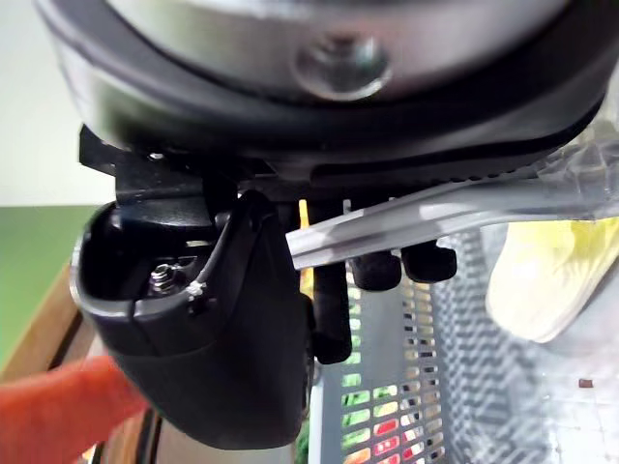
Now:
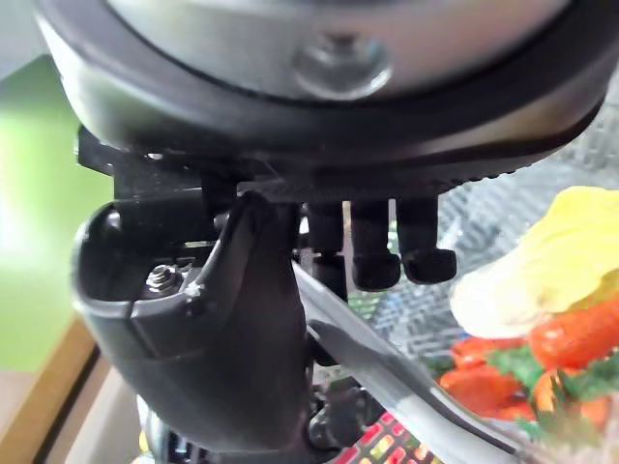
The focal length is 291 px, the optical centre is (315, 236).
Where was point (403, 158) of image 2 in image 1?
on the gripper
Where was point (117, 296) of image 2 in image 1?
on the gripper
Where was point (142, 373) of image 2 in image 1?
on the gripper
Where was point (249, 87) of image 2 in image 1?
moved
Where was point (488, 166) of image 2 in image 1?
on the gripper
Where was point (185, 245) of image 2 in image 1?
moved
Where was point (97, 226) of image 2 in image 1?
on the gripper
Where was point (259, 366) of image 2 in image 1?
on the gripper
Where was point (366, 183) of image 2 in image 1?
on the gripper
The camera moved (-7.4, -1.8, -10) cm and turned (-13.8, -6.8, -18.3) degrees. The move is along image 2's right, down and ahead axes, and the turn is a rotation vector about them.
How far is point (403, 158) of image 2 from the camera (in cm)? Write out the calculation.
Same point in image 1: it moves with the camera, so can't triangulate
Depth ≈ 5.5 cm
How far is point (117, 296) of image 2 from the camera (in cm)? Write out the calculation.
Same point in image 1: it moves with the camera, so can't triangulate
Depth ≈ 5.5 cm
